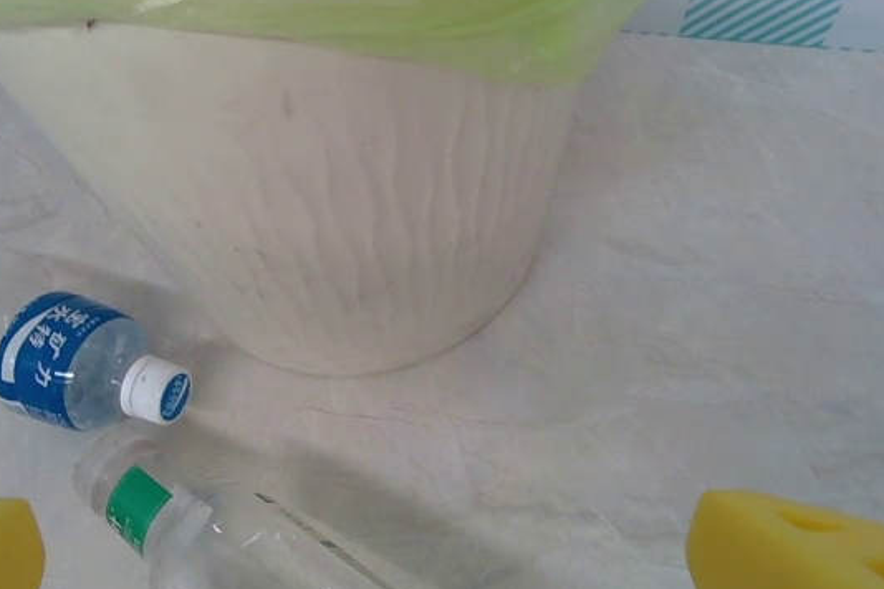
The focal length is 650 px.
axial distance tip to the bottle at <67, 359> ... 190 millimeters
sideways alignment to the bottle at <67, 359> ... 137 millimeters left
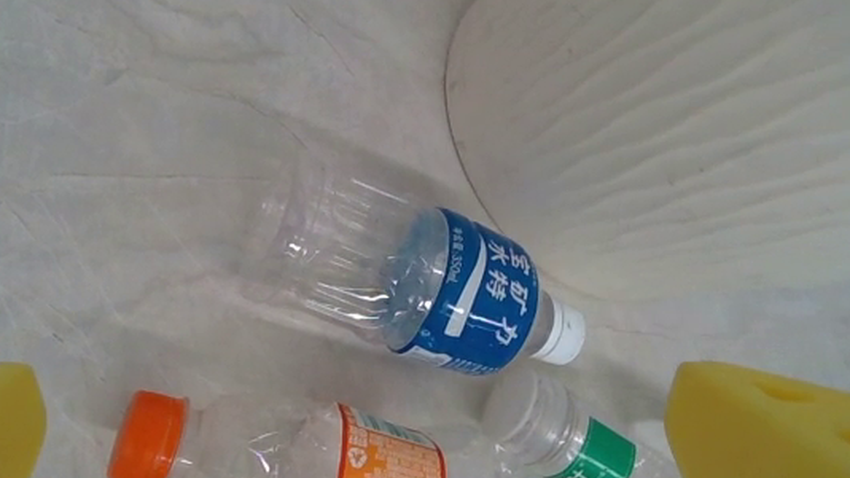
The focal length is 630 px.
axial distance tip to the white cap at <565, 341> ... 153 millimeters
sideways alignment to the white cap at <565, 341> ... 99 millimeters right
